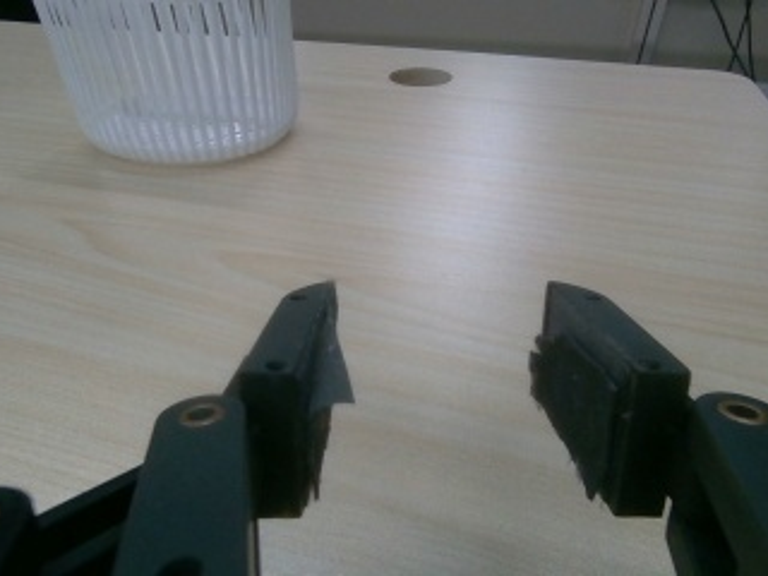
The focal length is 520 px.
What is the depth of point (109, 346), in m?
0.181
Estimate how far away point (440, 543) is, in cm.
12.9
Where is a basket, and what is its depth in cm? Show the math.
Position in the image: (174, 78)
Opposite edges: (66, 81), (296, 81)
Size in pixels = 296 - 66 = 230 px
Real size ≈ 12.4 cm
Depth = focal length · real size / size in pixels = 520 · 12.4 / 230 = 28.0 cm
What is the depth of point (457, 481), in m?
0.142
